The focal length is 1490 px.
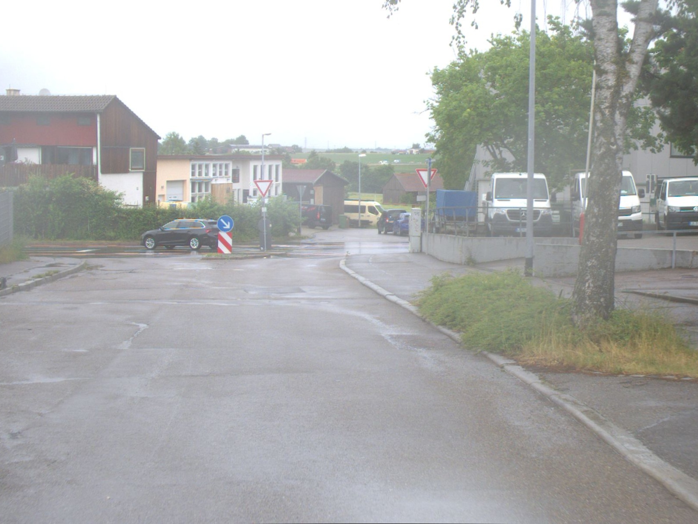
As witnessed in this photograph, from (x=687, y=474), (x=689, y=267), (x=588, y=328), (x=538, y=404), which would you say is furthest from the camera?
(x=689, y=267)

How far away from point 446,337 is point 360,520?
1125 centimetres

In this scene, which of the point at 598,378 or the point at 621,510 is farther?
the point at 598,378

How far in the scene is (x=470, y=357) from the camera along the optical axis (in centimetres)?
1617

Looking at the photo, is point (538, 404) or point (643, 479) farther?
point (538, 404)

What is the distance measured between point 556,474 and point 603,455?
0.83 meters

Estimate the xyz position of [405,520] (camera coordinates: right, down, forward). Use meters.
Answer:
(0.29, 1.31, 7.65)

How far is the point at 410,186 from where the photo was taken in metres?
56.9

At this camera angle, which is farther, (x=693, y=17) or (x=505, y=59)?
(x=505, y=59)

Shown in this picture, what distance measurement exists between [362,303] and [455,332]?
19.4ft

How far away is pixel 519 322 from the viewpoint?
16.7m

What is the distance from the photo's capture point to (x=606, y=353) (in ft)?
48.5

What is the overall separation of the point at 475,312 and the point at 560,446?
9106mm

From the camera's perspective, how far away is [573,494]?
8.36 meters

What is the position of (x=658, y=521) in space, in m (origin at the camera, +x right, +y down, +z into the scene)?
(1.60, 1.33, 7.71)

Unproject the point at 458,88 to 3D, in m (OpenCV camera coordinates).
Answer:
(4.30, -6.75, 58.68)

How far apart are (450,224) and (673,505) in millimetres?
40845

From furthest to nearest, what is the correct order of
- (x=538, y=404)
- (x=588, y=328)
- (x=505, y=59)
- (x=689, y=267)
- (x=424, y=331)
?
1. (x=505, y=59)
2. (x=689, y=267)
3. (x=424, y=331)
4. (x=588, y=328)
5. (x=538, y=404)

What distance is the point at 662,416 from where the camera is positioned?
1113 centimetres

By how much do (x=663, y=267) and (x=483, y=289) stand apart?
12206 mm

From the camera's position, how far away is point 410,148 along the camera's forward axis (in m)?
56.8

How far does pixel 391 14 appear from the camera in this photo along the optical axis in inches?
603

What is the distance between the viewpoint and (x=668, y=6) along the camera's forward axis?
17773 mm
